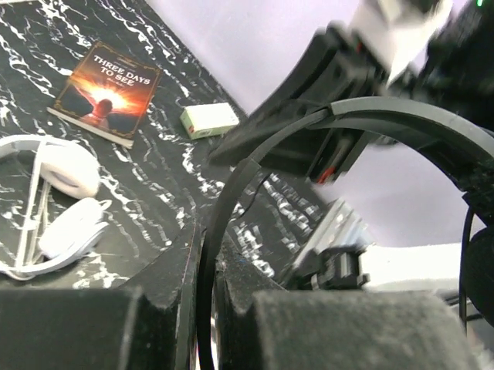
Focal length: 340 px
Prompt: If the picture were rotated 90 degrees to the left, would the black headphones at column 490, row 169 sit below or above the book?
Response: Above.

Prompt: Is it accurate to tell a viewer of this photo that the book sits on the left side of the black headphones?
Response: Yes.

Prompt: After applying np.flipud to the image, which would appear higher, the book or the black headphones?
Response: The black headphones.

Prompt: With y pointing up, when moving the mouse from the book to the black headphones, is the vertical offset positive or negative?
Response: Negative.

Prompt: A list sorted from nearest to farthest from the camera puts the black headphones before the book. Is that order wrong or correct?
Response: Correct.

